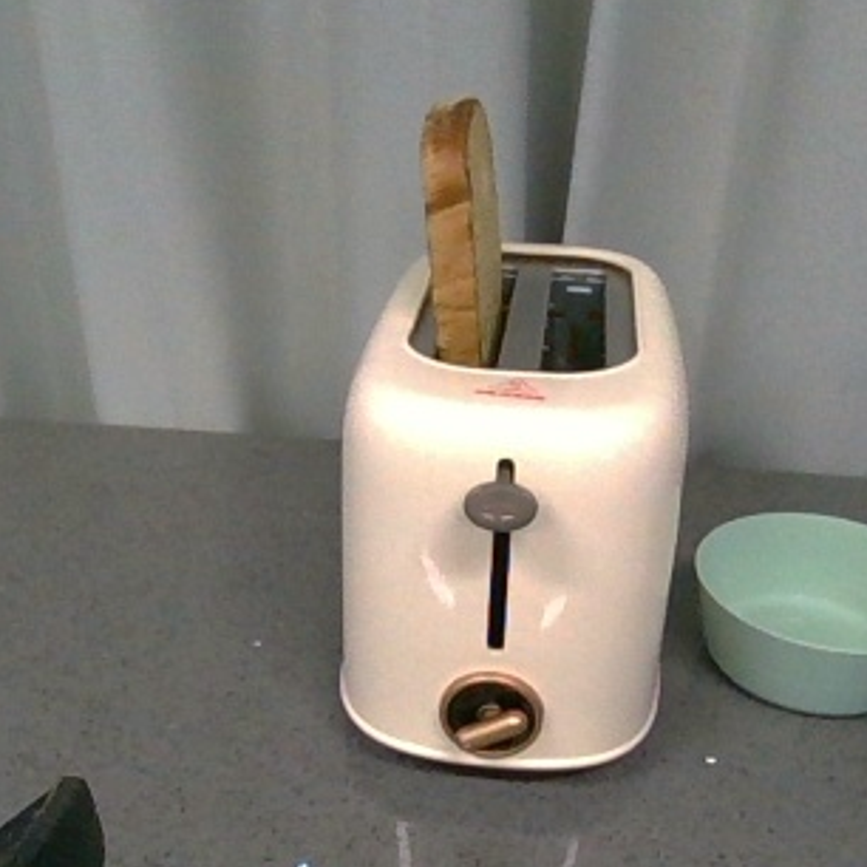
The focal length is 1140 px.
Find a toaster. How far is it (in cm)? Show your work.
Pixel: (508, 488)
Edge pixels: (343, 505), (677, 509)
Apparent span = √((677 - 343)² + (509 - 505)²) = 334 px
Actual span ≈ 11.9 cm
Depth = focal length · actual span / apparent span = 1140 · 11.9 / 334 = 40.6 cm
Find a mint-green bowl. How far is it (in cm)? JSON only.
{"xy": [828, 613], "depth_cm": 57.2}
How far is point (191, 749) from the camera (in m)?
0.474
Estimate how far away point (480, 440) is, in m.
0.376
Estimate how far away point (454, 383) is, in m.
0.391
